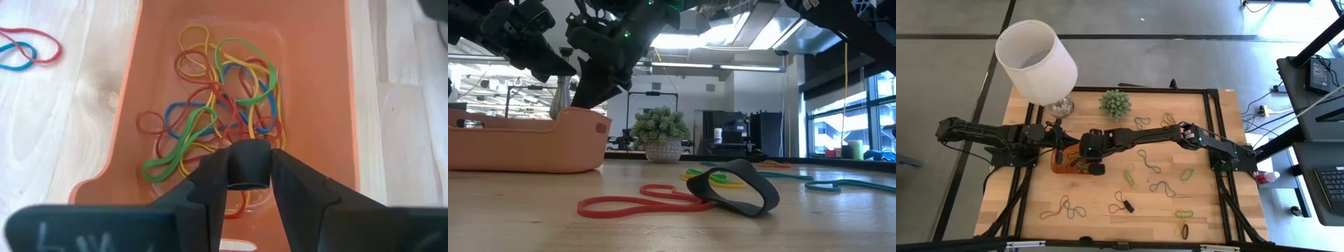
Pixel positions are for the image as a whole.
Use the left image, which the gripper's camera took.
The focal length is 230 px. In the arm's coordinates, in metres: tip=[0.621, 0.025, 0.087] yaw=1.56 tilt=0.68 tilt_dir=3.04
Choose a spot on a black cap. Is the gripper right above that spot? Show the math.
Black cap: pixel (249, 158)
Where the gripper would land: (245, 164)
Offset right in the picture ~ -0.001 m
Offset up in the picture ~ 0.002 m
Picture right, in the arm's axes = (cos(yaw), sin(yaw)) = (cos(1.56), sin(1.56)) = (0.011, 1.000)
Picture up, in the arm's axes = (-sin(yaw), cos(yaw)) = (-1.000, 0.011)
Move = offset right * picture right + offset up * picture up = -0.001 * (0.011, 1.000) + 0.002 * (-1.000, 0.011) = (-0.002, -0.001) m
Goal = tip + move = (0.621, 0.025) + (-0.002, -0.001) = (0.619, 0.024) m
Distance to move = sqrt((-0.002)**2 + (-0.001)**2) = 0.002 m
Lined up (within 0.02 m)? 0.002 < 0.02, so yes
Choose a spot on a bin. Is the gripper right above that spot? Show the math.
Bin: pixel (126, 105)
Where the gripper would land: (245, 164)
Offset right in the picture ~ -0.074 m
Offset up in the picture ~ 0.045 m
Picture right, in the arm's axes = (cos(yaw), sin(yaw)) = (cos(1.56), sin(1.56)) = (0.011, 1.000)
Picture up, in the arm's axes = (-sin(yaw), cos(yaw)) = (-1.000, 0.011)
Move = offset right * picture right + offset up * picture up = -0.074 * (0.011, 1.000) + 0.045 * (-1.000, 0.011) = (-0.046, -0.074) m
Goal = tip + move = (0.621, 0.025) + (-0.046, -0.074) = (0.575, -0.049) m
Distance to move = sqrt((-0.046)**2 + (-0.074)**2) = 0.087 m
Lined up (within 0.02 m)? 0.087 >= 0.02, so no
